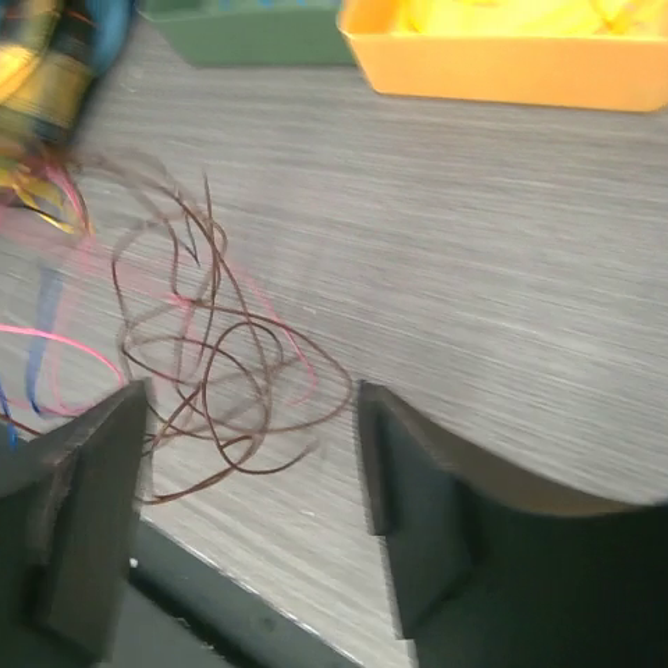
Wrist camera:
Operator: If the left half of the photo were blacked out, could you still see the part of the green tray at [221, 34]?
A. yes
B. no
Robot: B
Operator: Would the yellow tray at [639, 70] appear on the left or right if this photo were shown unmirrored?
A. left
B. right
Robot: B
